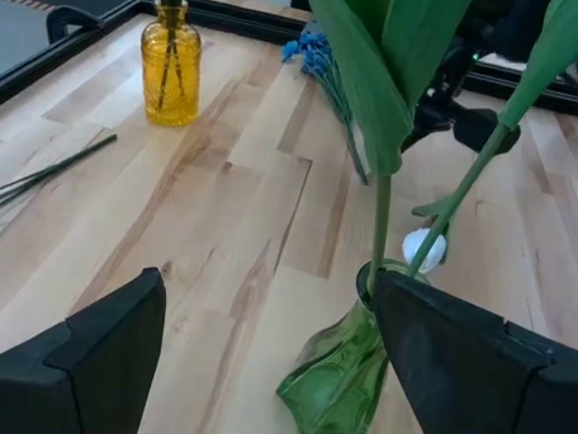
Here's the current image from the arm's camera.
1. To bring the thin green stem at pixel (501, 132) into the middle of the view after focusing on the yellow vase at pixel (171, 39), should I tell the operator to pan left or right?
right
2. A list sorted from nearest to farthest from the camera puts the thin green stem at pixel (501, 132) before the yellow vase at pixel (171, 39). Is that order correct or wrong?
correct
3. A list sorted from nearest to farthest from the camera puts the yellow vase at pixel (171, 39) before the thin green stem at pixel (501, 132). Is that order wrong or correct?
wrong
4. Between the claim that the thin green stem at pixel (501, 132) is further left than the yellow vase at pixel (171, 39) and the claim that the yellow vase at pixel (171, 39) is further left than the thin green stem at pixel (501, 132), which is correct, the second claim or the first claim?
the second claim
